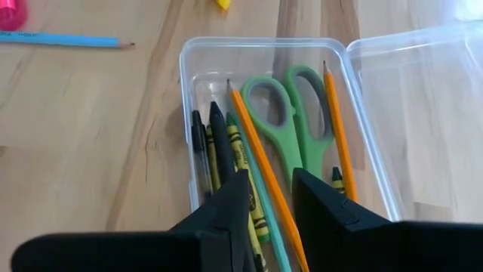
You're trying to reach the green-handled scissors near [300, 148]. Move left or right? Reply in plain English.
=> Right!
What is the projected distance from the fingertips to the pink highlighter along the approach direction? Reply in plain English.
=> Estimated 9.5 cm.
Determine how far the end effector tips are from the orange pencil near [253, 140]. Reply in plain English.
=> 6.7 cm away.
Using the camera on my hand, how far up or down is the pink highlighter from where I point? Reply in plain English.
=> Approximately 7.4 cm up.
